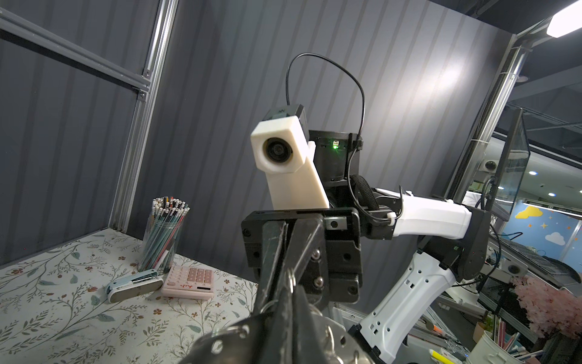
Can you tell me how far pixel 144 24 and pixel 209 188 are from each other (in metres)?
0.48

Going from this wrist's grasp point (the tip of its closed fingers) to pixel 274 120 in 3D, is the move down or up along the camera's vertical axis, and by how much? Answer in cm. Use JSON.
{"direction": "up", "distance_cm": 9.1}

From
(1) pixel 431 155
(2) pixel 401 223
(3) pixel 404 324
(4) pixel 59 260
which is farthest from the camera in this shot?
(1) pixel 431 155

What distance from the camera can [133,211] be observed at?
71.6cm

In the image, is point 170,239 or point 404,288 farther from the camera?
point 170,239

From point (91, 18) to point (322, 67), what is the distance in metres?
0.57

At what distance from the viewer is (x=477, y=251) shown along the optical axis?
1.173ft

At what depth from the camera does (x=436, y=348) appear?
678 millimetres

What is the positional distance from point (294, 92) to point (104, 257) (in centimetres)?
69.3

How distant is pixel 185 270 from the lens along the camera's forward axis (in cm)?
58.2

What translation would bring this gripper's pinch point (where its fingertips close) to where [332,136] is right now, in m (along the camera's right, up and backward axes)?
(0.047, 0.099, -0.133)

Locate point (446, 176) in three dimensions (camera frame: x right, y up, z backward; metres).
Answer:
(0.496, 0.016, -0.650)

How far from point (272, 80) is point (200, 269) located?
1.915ft

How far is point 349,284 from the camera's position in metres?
0.16

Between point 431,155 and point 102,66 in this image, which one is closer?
point 102,66

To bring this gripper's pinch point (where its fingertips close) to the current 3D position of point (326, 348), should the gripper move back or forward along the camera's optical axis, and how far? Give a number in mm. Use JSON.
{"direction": "back", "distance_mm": 23}

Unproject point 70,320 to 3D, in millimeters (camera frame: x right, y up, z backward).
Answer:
(-415, -244, -383)

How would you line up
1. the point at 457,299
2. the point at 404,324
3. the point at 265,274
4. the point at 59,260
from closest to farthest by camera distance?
1. the point at 265,274
2. the point at 404,324
3. the point at 59,260
4. the point at 457,299

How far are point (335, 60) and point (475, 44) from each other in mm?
408

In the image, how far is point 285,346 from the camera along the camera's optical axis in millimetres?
63

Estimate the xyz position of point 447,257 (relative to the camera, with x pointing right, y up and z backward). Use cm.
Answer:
(28.5, -12.8, -37.1)

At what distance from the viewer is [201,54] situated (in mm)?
642

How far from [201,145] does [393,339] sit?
2.251 feet

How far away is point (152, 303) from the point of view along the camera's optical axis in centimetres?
47.5

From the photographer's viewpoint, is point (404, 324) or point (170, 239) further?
point (170, 239)

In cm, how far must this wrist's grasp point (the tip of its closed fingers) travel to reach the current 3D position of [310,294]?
6.6

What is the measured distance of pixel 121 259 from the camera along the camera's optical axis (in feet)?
1.84
